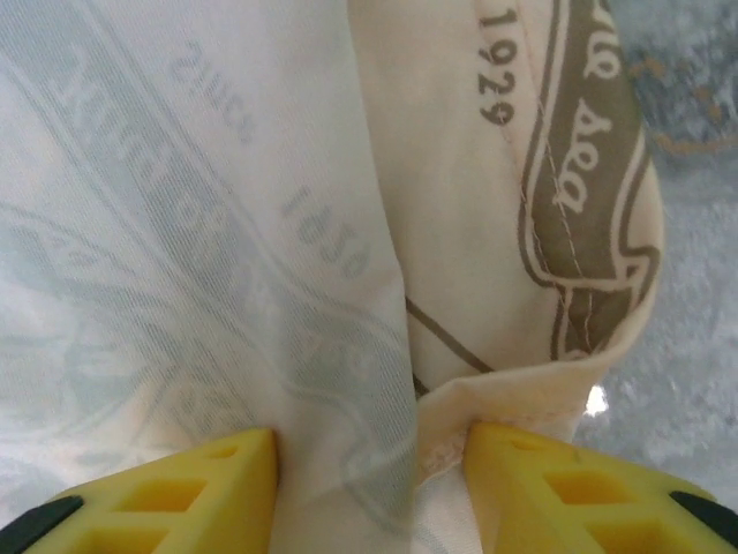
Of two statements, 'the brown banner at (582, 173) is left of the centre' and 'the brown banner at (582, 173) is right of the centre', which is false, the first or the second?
the first
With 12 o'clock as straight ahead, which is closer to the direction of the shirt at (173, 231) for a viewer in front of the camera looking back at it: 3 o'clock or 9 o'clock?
3 o'clock
